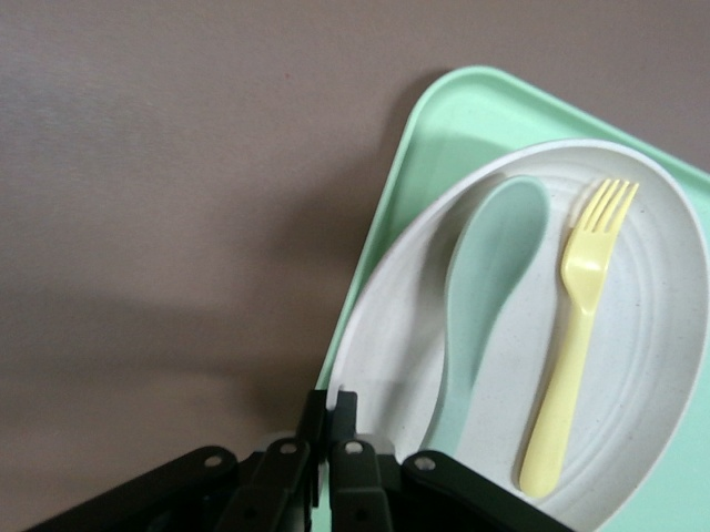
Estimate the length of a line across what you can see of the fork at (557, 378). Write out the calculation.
Real span ≈ 15.5 cm
Edge pixels: (526, 493), (611, 181)
Span in the image = √((611 - 526)² + (493 - 181)²) = 323 px
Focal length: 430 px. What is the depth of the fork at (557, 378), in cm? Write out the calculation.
Distance from the camera = focal length × real span / span in the image = 430 × 15.5 / 323 = 20.6 cm
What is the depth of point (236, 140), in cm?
18.1
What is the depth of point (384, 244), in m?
0.198
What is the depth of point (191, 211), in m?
0.183
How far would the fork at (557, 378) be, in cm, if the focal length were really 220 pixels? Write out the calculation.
Distance from the camera = focal length × real span / span in the image = 220 × 15.5 / 323 = 10.6 cm
